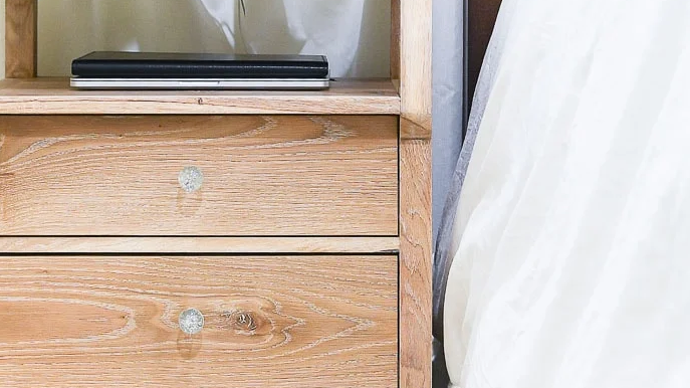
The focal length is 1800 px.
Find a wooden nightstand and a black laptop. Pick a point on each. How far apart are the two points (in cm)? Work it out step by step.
Wooden nightstand: at (191, 248), depth ≈ 195.6 cm
Black laptop: at (199, 71), depth ≈ 199.1 cm
Difference across the image ≈ 19.2 cm
Depth difference = 199.1 - 195.6 = 3.5 cm
Straight-line distance = √(difference across the image² + depth difference²) = √(19.2² + 3.5²) = 19.5 cm
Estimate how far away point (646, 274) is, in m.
1.395
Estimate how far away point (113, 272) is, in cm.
195.7
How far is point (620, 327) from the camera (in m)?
1.410
